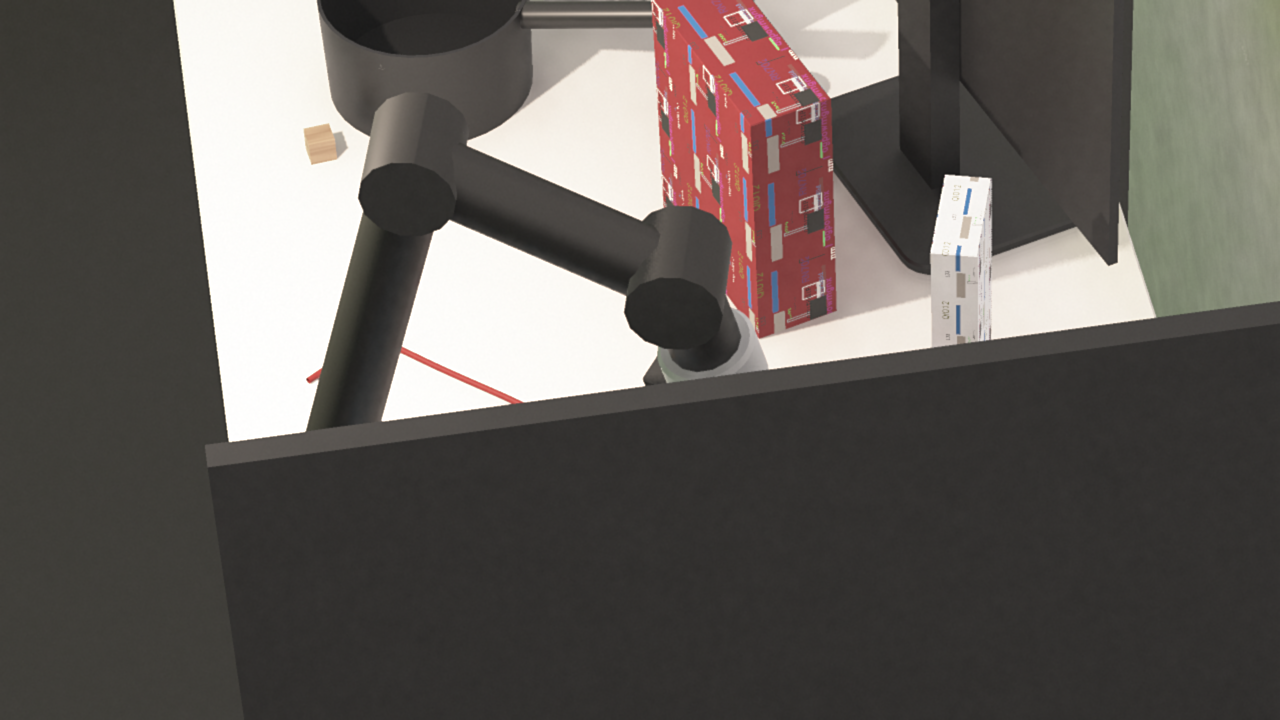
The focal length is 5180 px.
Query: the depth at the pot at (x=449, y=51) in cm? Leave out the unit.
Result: 406
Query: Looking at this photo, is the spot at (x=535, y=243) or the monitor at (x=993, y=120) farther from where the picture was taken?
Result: monitor at (x=993, y=120)
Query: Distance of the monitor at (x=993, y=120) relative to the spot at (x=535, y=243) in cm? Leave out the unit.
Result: 68
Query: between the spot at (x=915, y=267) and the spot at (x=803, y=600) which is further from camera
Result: spot at (x=915, y=267)
